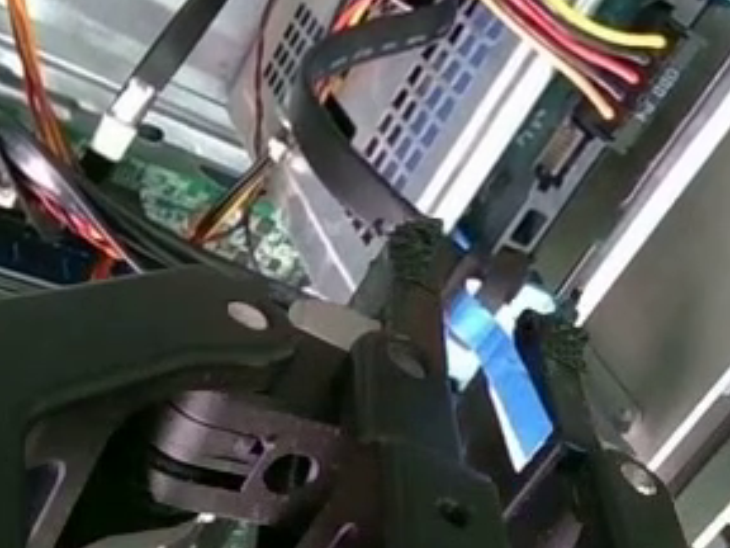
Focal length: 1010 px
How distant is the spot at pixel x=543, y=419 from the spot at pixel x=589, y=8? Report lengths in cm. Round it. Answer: 9 centimetres
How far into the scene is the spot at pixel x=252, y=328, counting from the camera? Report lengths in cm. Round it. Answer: 11 centimetres
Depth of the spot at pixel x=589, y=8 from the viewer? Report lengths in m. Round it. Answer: 0.19 metres
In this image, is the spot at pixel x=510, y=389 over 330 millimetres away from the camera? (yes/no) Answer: No
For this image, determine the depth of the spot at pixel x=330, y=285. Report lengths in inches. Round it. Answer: 9 inches
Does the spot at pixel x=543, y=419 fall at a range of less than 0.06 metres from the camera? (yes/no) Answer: No
